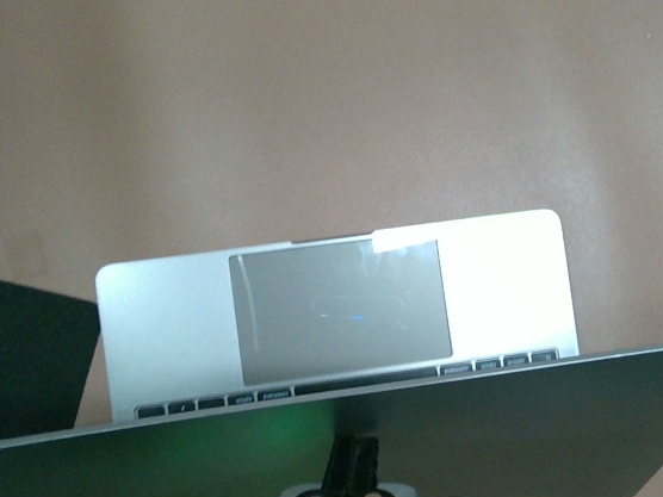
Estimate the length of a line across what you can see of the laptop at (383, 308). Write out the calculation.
Real span ≈ 30.3 cm
Endpoints: (104, 344), (569, 285)
Span in the image = √((569 - 104)² + (344 - 285)²) = 469 px
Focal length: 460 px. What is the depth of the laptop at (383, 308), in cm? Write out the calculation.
Depth = focal length × real span / span in the image = 460 × 30.3 / 469 = 29.7 cm
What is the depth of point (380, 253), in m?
0.302
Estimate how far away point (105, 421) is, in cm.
29.5
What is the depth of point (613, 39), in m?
0.322
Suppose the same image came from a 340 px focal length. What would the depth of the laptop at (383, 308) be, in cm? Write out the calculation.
Depth = focal length × real span / span in the image = 340 × 30.3 / 469 = 22.0 cm
